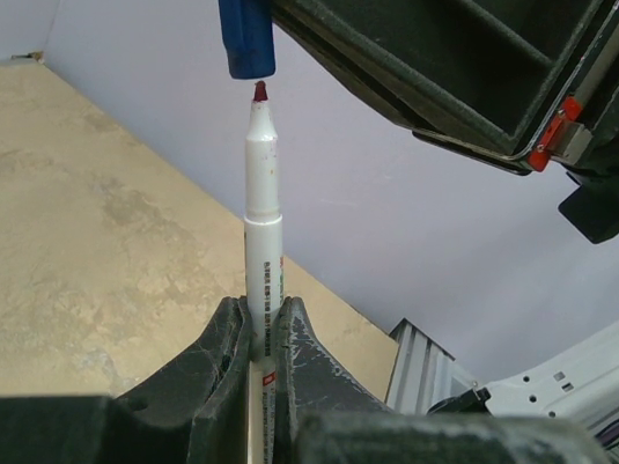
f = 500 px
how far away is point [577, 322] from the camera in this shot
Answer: 695 mm
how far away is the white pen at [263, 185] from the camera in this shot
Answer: 118 mm
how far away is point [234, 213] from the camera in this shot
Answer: 785 mm
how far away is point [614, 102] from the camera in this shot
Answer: 128 mm
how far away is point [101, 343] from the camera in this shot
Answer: 458 mm
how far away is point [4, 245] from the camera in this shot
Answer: 475 mm
